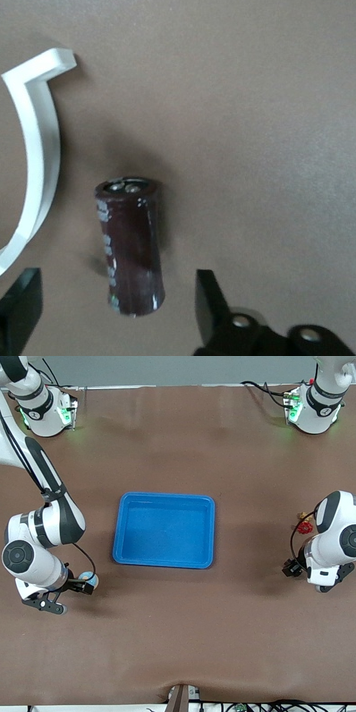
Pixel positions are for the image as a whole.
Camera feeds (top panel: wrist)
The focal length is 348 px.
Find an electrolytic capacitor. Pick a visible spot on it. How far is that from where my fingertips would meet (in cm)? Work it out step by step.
Where the fingertips would meet: pixel (117, 294), depth ≈ 16.4 cm
Electrolytic capacitor: pixel (131, 246), depth ≈ 15.2 cm
Forward = object depth − fingertip depth = 15.2 − 16.4 = -1.2 cm
Right of the fingertips ≈ 0.7 cm
Down from the fingertips ≈ -2.6 cm
Total distance = √(forward² + right² + down²) = √((-1.2)² + 0.7² + (-2.6)²) = 2.9 cm
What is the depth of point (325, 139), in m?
0.163
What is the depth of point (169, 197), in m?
0.175
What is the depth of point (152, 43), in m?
0.156
